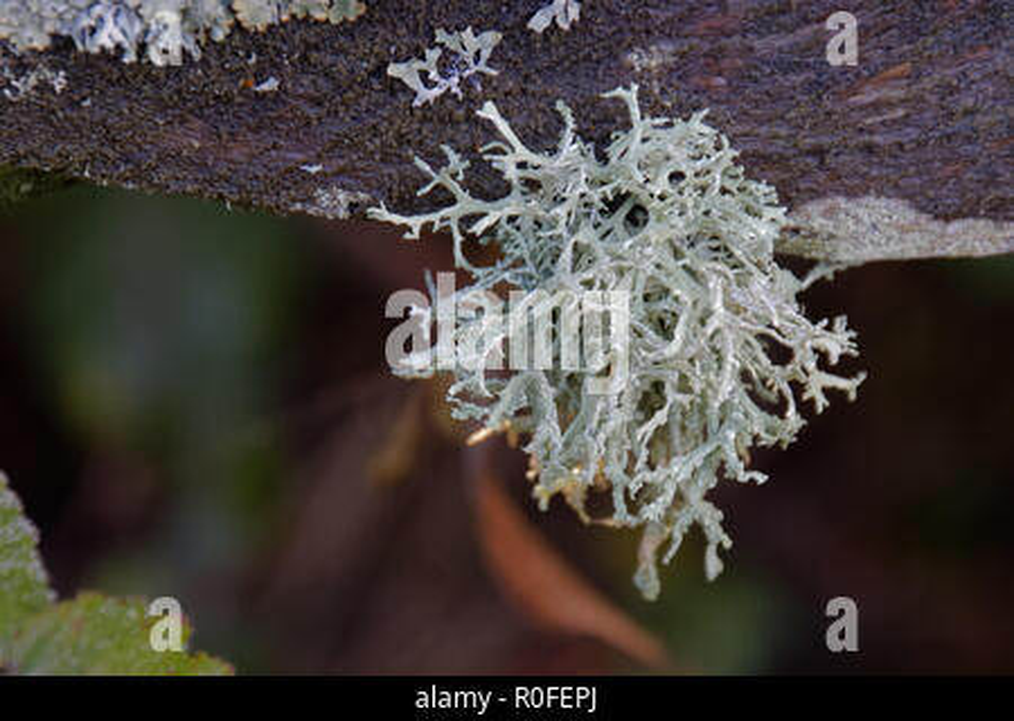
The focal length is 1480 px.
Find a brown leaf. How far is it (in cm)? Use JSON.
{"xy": [548, 575], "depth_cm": 22.0}
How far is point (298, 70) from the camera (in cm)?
13.6
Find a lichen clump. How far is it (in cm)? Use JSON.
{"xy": [679, 321], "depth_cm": 13.8}
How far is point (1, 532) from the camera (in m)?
0.153
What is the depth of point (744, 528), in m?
0.237
